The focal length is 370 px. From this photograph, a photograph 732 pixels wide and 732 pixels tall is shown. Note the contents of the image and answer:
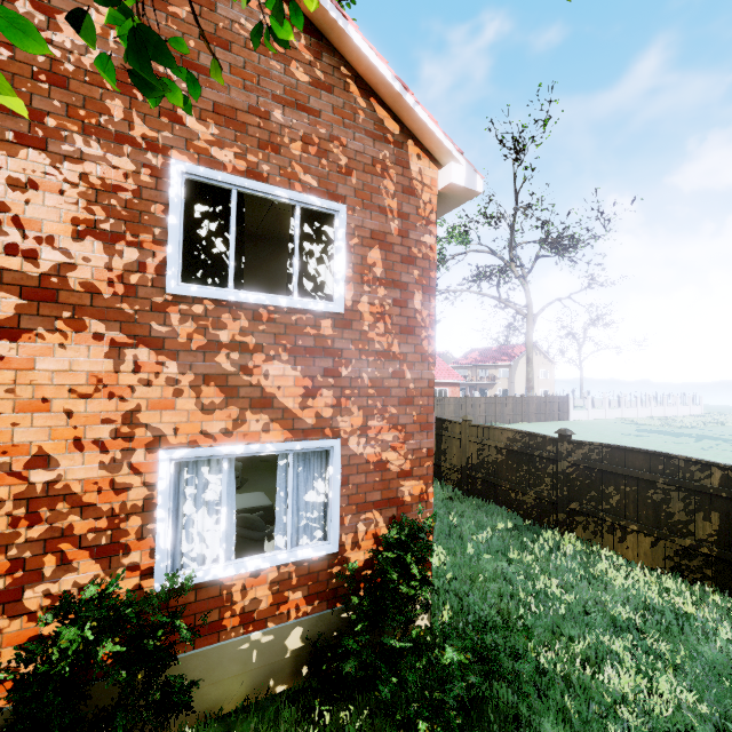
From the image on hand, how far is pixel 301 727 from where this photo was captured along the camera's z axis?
12.2 ft

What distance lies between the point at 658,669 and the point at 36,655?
6.50m

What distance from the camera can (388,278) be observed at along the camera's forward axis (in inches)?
199

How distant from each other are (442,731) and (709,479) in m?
6.28

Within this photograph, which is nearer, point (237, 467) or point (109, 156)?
point (109, 156)

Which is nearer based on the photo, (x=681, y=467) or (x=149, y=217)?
(x=149, y=217)

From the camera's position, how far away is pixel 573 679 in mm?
4238

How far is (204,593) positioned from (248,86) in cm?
564

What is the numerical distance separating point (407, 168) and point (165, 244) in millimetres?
3429

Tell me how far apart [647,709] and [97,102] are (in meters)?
8.39

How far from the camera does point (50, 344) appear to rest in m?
3.32

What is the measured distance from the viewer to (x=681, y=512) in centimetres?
657

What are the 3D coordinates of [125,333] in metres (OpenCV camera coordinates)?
(-2.36, -0.32, 3.59)

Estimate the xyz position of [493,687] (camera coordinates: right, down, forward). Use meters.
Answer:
(1.45, 3.67, 4.18)

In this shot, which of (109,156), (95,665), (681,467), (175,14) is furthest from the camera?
(681,467)

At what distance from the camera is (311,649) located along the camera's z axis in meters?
4.42

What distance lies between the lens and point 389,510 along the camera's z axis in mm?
4980

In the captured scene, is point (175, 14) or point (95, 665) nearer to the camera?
point (95, 665)

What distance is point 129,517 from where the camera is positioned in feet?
11.7

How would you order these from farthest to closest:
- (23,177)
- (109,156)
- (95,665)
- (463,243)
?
(463,243), (109,156), (23,177), (95,665)

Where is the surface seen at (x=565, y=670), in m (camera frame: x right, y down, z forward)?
(2.43, 3.71, 4.45)

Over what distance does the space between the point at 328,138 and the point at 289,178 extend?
2.69 ft

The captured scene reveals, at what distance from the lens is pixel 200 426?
12.8 ft
